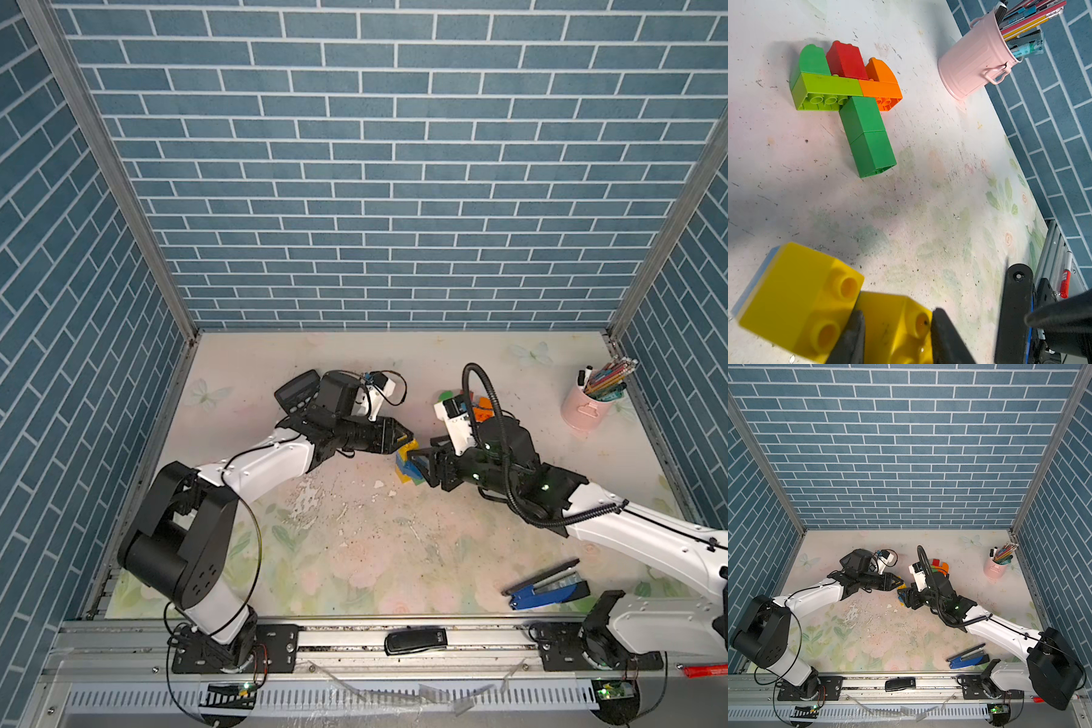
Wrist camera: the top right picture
1. How far left/right must the TCP travel to sit in line with the pink cup located at (x=970, y=64)?
[A] 13 cm left
[B] 13 cm right
B
2. the 3d offset from hand to the yellow brick located at (x=893, y=304) in hand frame
0 cm left, 1 cm up, 0 cm back.
3. Work out whether, in its camera frame, the gripper shifts up or down to point straight at the pink cup located at (x=970, y=64).
[A] down
[B] up
B
